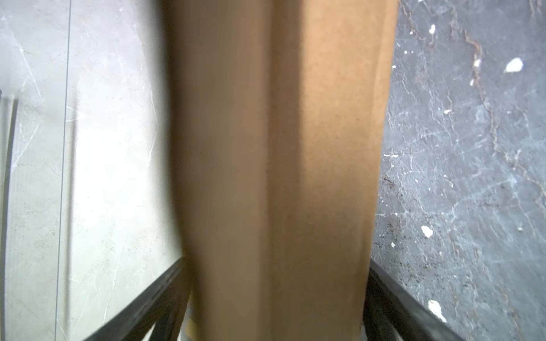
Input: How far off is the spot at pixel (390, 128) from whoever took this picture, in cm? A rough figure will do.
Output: Depth: 16 centimeters.
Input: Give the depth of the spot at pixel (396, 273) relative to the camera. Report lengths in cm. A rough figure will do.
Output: Approximately 16 centimeters.
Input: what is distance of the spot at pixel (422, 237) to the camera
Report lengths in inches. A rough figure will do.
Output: Looks like 6 inches.
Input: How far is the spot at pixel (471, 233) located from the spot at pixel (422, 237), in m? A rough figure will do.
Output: I'd say 0.03 meters.
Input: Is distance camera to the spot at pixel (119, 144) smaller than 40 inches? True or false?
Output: true
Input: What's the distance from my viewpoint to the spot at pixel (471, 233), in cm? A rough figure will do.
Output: Close to 13 centimeters.
